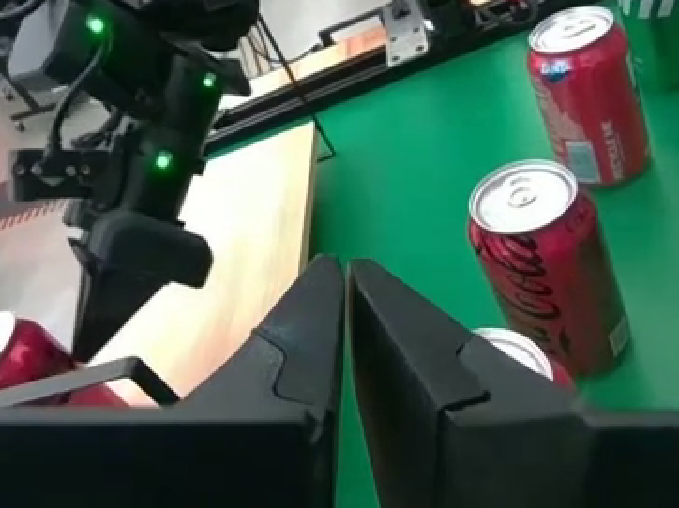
(1) Need the red canned beverage at (586, 89)'s length.
A) 0.061m B) 0.130m
Solution: B)
(2) How far back from the lens is the red canned beverage at (586, 89)?
A) 1.910m B) 0.873m C) 0.399m D) 0.182m
Solution: C)
